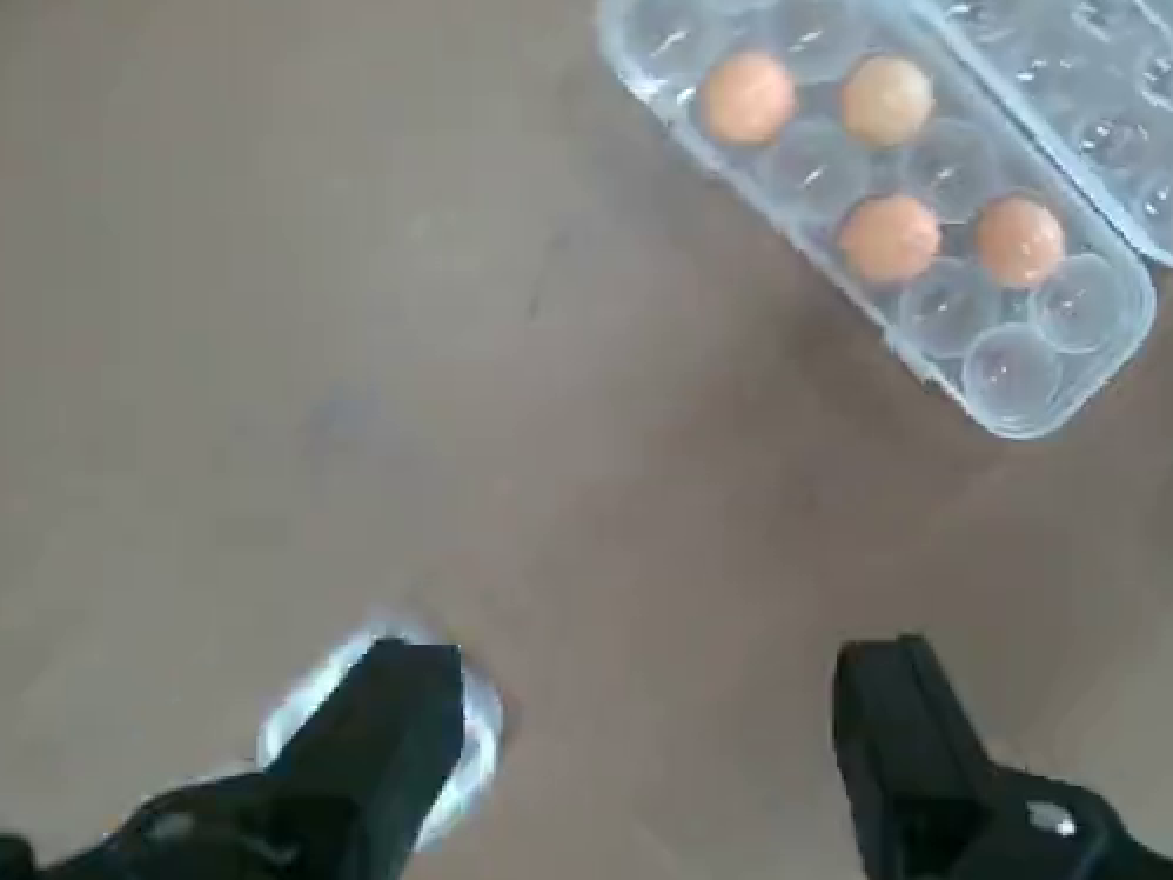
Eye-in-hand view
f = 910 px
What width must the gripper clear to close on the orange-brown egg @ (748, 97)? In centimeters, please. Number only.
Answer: 4
